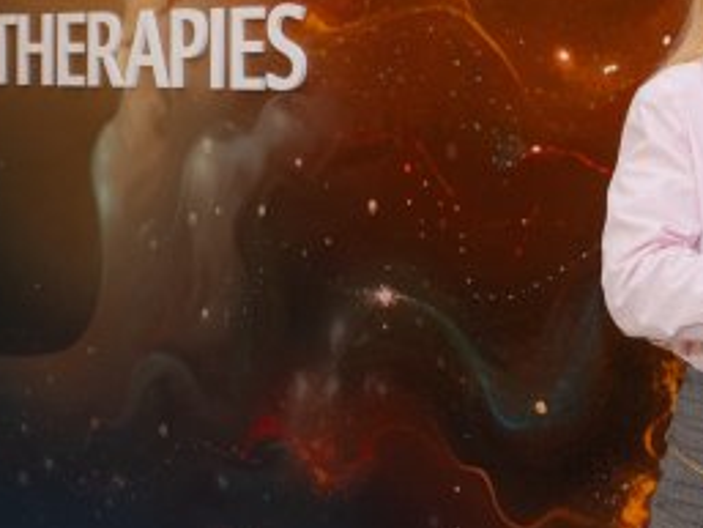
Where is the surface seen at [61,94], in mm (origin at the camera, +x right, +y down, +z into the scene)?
(-670, -397, 3132)

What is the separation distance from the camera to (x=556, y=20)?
2151 mm

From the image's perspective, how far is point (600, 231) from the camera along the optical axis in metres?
2.15

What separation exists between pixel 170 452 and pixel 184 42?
2.95ft

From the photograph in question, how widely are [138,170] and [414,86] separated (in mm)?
818

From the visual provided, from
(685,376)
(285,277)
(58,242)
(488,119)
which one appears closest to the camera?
(685,376)

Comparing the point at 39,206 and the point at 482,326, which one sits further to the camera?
the point at 39,206

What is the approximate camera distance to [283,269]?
270 centimetres

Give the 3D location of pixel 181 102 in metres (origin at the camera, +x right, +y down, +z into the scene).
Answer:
(-0.36, -0.34, 2.84)

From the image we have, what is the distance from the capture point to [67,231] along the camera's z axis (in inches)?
124

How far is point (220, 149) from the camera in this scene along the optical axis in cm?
277

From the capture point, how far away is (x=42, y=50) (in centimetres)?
316

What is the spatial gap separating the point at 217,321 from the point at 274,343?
0.57 ft

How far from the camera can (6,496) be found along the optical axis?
11.4 ft

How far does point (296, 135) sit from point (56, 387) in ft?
3.36

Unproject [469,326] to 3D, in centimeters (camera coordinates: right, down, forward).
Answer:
(21, 11, 238)

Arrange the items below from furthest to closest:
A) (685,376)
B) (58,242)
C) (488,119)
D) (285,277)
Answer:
1. (58,242)
2. (285,277)
3. (488,119)
4. (685,376)

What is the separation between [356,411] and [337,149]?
0.51 meters

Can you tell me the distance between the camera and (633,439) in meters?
2.17

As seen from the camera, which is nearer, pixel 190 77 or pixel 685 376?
pixel 685 376

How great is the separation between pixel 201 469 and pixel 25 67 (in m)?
1.04

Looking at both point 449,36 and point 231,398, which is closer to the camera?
point 449,36

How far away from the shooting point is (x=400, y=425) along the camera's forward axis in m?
2.53
